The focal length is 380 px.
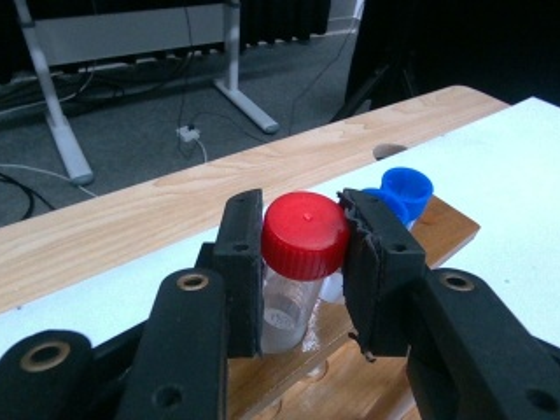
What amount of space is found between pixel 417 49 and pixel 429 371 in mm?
1483

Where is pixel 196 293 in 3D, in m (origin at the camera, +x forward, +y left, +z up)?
(0.065, 0.014, -0.014)

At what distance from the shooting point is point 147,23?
1.396 metres

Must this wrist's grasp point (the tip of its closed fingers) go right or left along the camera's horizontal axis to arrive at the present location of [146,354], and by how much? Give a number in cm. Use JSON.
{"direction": "left", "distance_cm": 2.4}

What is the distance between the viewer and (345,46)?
7.917ft

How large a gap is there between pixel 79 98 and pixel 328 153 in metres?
1.598

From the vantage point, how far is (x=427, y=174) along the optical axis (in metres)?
0.350

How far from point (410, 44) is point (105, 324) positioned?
1.416 m

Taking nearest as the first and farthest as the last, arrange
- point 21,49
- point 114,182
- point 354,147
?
point 354,147, point 114,182, point 21,49

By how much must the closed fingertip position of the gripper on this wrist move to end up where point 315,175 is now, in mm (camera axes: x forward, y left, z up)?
(247, -28, 40)

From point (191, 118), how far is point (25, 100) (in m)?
0.719

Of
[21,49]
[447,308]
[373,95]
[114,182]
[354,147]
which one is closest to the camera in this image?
[447,308]

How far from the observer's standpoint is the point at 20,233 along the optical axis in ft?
0.890

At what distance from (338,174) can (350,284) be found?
288 millimetres

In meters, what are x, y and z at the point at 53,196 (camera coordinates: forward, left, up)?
(1.162, 0.712, 0.041)

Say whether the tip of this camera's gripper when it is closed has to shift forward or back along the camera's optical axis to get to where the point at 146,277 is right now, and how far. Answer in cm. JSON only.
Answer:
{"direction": "forward", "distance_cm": 11.5}

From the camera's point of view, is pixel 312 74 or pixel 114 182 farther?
pixel 312 74

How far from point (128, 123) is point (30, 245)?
137.4cm

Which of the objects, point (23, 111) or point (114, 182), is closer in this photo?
point (114, 182)

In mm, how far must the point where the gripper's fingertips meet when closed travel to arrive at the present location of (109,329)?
141

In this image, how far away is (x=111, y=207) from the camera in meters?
0.302

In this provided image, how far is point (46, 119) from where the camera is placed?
1.474 meters

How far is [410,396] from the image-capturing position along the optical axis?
17.9cm

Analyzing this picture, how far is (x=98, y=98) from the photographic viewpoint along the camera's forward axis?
5.391ft

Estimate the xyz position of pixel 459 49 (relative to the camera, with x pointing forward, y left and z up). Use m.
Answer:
(1.200, -0.558, 0.499)

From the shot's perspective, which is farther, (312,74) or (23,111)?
(312,74)

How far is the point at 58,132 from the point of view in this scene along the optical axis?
1.361 meters
